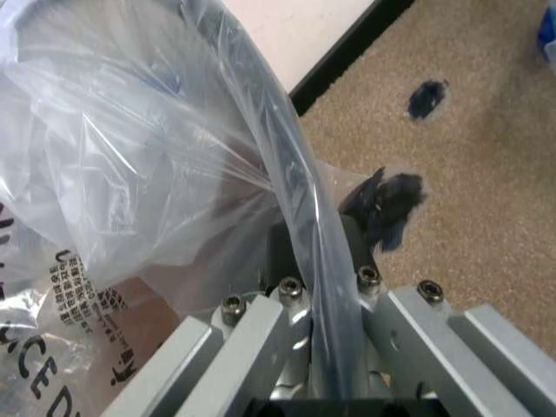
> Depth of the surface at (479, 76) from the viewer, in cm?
39.4 cm.
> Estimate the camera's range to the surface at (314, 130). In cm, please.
51.5 cm.
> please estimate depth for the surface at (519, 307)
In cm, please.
30.8 cm.
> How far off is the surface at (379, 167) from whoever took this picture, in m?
0.436 m.
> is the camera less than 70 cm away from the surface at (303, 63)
Yes.
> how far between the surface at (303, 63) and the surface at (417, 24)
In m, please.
0.193 m.
